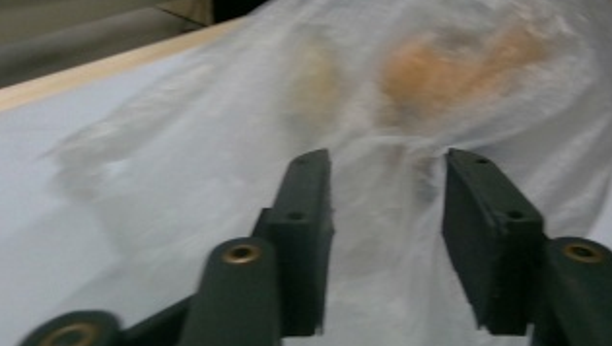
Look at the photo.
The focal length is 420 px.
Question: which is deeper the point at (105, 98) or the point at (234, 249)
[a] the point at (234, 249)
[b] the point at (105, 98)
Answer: b

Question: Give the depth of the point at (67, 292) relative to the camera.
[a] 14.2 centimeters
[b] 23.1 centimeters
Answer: b

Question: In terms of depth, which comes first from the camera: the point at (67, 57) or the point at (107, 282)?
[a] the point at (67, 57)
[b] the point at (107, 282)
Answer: b

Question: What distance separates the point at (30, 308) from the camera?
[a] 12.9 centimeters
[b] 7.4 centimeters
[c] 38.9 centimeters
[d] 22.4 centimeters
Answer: d

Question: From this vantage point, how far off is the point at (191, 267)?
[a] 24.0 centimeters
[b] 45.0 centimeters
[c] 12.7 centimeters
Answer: a

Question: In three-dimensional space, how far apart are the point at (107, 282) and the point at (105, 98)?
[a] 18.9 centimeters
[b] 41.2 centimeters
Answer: a

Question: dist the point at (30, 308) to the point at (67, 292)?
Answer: 1.6 centimeters

